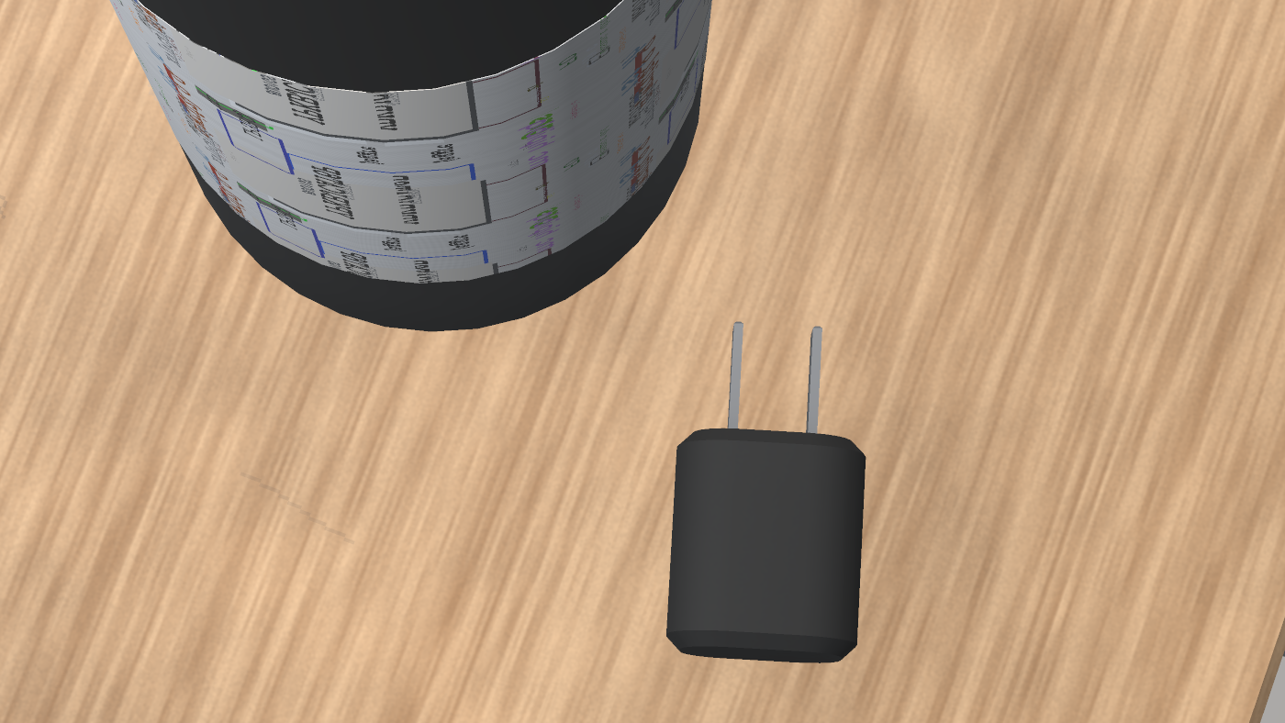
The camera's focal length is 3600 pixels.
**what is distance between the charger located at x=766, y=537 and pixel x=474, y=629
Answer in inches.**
2.1 in

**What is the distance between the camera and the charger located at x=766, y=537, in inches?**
22.2 in

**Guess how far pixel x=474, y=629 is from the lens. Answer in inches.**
23.0 in

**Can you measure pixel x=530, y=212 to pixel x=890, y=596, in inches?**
4.1 in

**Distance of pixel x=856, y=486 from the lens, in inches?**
22.4 in

